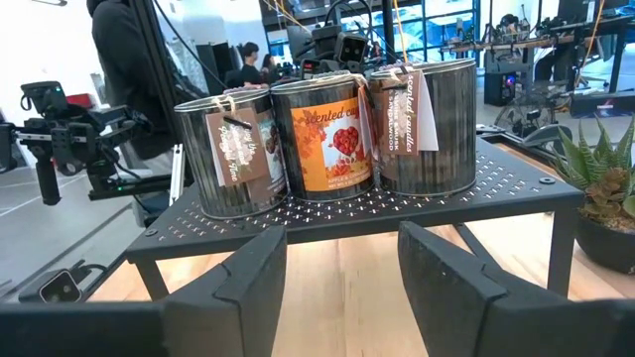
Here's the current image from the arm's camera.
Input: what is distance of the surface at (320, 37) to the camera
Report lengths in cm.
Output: 59.6 cm
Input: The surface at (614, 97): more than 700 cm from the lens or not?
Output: No
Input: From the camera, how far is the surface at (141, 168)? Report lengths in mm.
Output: 934 mm
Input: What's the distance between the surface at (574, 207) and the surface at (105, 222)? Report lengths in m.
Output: 3.758 m
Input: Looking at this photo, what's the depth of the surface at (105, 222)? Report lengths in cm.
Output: 318.5 cm
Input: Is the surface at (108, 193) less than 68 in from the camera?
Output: Yes
